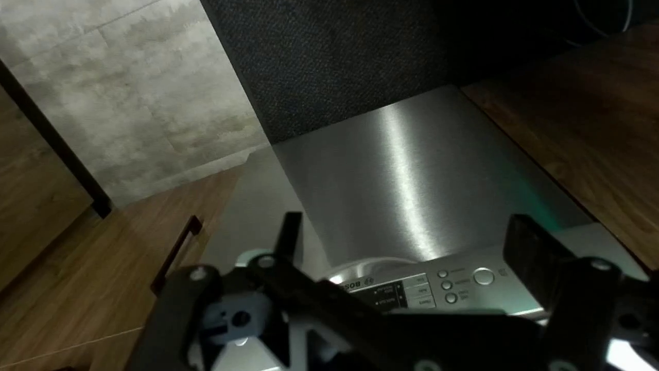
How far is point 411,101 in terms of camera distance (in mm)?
968

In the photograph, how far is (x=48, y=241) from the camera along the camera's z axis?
100.5 cm

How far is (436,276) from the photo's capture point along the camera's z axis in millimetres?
437

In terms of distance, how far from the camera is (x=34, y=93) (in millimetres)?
1103

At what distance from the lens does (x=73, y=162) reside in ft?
3.843

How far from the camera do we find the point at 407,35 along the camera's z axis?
3.285 feet

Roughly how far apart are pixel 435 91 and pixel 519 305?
0.696m

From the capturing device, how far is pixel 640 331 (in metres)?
0.113

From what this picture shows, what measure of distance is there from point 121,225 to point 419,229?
858mm

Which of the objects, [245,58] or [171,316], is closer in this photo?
[171,316]

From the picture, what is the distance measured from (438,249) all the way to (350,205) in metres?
0.199

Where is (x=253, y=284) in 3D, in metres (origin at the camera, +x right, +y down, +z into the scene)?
(-0.023, 0.028, 0.109)

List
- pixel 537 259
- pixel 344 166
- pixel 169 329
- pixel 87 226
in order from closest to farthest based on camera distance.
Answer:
pixel 169 329
pixel 537 259
pixel 344 166
pixel 87 226

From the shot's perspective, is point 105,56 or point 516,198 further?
point 105,56

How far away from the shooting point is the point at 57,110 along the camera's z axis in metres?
1.129

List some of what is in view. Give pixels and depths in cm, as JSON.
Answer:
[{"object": "large round button", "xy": [483, 275], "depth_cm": 41.9}]

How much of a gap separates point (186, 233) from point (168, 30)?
1.909 ft

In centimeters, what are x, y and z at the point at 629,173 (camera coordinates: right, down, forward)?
(39.8, -1.7, 50.6)
